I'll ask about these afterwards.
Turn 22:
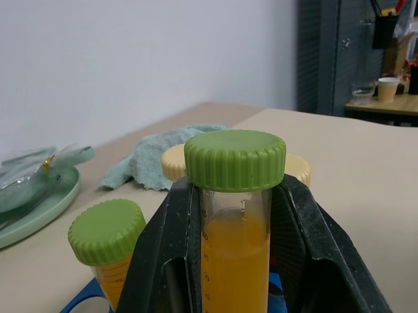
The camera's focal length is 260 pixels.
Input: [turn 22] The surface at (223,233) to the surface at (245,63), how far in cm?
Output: About 83.2 centimetres apart.
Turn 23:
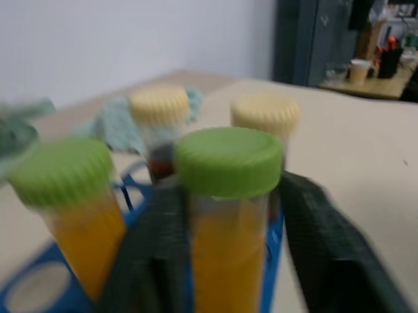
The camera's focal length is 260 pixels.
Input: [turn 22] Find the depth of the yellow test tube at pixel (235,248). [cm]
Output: About 8.4 centimetres.
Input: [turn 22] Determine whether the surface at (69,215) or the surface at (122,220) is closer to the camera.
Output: The nearer one is the surface at (122,220).
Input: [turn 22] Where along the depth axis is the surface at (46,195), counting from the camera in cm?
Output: Approximately 35.0 centimetres.
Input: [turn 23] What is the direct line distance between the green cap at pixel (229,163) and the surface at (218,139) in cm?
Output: roughly 2.2 centimetres
